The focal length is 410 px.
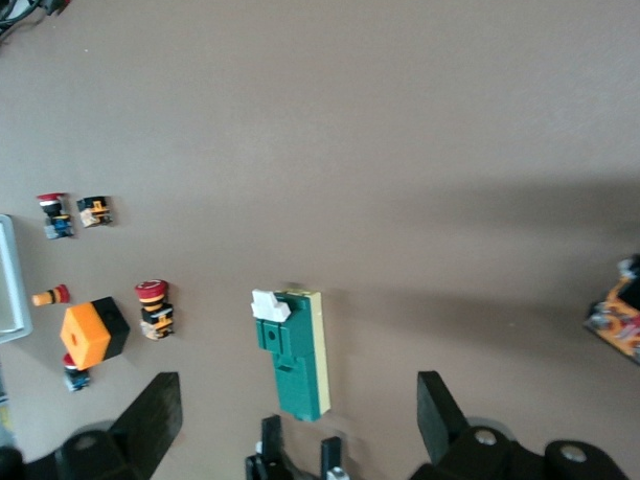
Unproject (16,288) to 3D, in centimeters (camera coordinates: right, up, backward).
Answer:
(-69.5, -11.0, -92.9)

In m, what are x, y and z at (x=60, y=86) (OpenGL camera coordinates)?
(-0.409, 0.242, -0.638)

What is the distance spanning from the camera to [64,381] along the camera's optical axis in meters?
0.88

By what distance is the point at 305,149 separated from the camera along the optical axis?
357 mm

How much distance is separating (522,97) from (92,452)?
0.892 ft

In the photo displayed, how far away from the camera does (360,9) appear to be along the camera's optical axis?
30.2 cm

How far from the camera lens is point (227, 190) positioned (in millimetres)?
433

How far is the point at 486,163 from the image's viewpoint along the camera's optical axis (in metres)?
0.27

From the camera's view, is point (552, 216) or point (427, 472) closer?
point (427, 472)

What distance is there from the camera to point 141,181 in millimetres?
536

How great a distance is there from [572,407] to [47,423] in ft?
3.89

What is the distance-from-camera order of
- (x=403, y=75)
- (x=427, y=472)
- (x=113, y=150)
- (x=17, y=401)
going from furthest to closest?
(x=17, y=401)
(x=113, y=150)
(x=403, y=75)
(x=427, y=472)

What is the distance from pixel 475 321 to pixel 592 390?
0.08 metres

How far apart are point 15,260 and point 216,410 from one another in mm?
708

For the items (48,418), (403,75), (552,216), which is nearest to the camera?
(552,216)

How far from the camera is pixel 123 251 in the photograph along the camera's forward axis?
60.3cm

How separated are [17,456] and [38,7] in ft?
2.52

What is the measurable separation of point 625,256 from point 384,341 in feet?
0.60

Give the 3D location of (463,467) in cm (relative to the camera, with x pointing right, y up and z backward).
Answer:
(3.3, -5.2, -9.1)

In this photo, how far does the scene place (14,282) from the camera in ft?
3.04

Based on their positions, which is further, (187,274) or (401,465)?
(187,274)

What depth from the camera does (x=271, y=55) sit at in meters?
0.36

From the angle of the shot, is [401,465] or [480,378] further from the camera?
[401,465]
